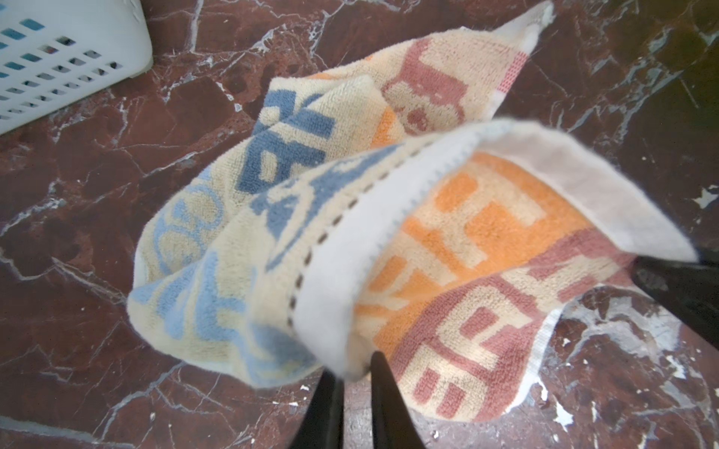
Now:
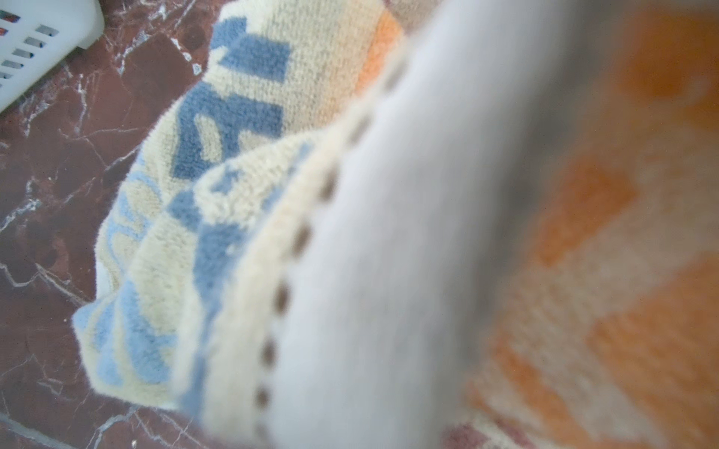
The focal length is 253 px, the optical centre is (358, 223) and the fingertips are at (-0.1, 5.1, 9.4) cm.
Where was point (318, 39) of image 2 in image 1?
[351, 118]
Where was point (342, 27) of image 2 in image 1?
[364, 113]
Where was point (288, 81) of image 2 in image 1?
[331, 138]
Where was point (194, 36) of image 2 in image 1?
[237, 83]
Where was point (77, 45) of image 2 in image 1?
[129, 76]
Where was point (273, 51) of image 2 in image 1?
[325, 121]
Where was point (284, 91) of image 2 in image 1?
[328, 143]
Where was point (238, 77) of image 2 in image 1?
[299, 132]
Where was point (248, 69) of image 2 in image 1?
[307, 129]
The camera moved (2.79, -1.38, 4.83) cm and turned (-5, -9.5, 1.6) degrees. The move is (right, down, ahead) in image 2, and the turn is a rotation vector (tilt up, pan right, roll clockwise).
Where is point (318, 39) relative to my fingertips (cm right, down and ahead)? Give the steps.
Match in image 1: (351, 118)
Lens distortion: small
Without the rotation = (351, 118) rotated by (5, 9.5, -1.6) degrees = (390, 90)
Disparity in x = 390 − 318 = 72 px
Pixels from centre = 390 − 358 = 32 px
Depth = (focal length × move right − pixels from centre × move ahead) / disparity = (253 × 2.79 − 32 × 4.83) / 72 = (705.87 − 154.56) / 72 = 551.31 / 72 = 7.7 cm
Right of the camera ≈ -1.2 cm
Down from the camera ≈ -5.2 cm
From the fingertips = (right, down, depth) − fingertips = (-1.2, -5.2, 7.7) − (-0.1, 5.1, 9.4) = (-1.1, -10.3, -1.7) cm
Between the fingers? no
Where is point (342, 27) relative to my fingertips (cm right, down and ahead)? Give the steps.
Match in image 1: (364, 113)
Lens distortion: small
Without the rotation = (364, 113) rotated by (5, 9.5, -1.6) degrees = (404, 83)
Disparity in x = 404 − 342 = 62 px
Pixels from centre = 404 − 358 = 46 px
Depth = (focal length × move right − pixels from centre × move ahead) / disparity = (253 × 2.79 − 46 × 4.83) / 62 = (705.87 − 222.18) / 62 = 483.69 / 62 = 7.8 cm
Right of the camera ≈ -0.5 cm
Down from the camera ≈ -5.7 cm
From the fingertips = (right, down, depth) − fingertips = (-0.5, -5.7, 7.8) − (-0.1, 5.1, 9.4) = (-0.4, -10.8, -1.6) cm
Between the fingers? no
